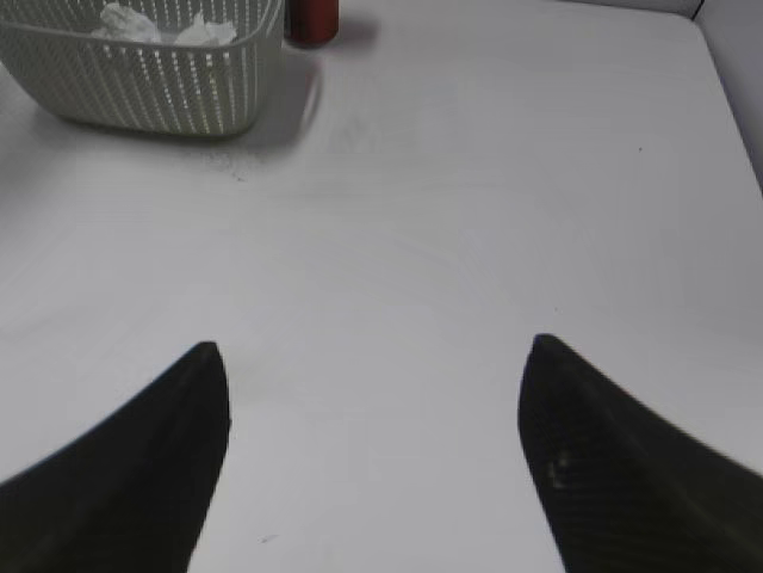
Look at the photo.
> Am I, at my fingertips, closer than 600mm to the basket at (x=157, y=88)?
[A] Yes
[B] No
[A] Yes
